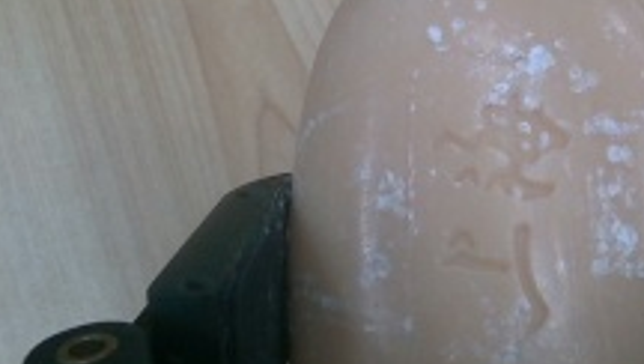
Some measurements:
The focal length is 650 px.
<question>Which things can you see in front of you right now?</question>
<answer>I can see a rounded pinkish-beige object that looks like a bar of soap, a light wood-grain surface and a black part of my gripper.</answer>
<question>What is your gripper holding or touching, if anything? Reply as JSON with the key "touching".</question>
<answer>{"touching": "rounded pinkish-beige object that looks like a bar of soap"}</answer>
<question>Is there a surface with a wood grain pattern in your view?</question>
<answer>Yes, there is a light surface with a wood grain pattern.</answer>
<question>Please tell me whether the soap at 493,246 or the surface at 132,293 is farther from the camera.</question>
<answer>The surface at 132,293</answer>
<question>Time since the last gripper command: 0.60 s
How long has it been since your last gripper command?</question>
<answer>It has been 0.60 s since my last gripper command.</answer>
